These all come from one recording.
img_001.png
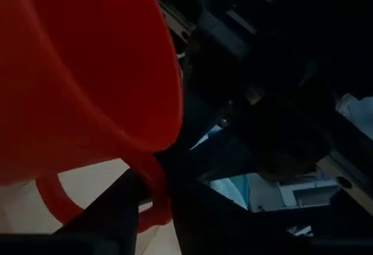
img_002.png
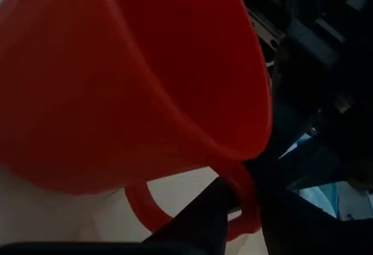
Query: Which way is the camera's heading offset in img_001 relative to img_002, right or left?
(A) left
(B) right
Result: B
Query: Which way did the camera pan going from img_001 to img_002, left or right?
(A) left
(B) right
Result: A
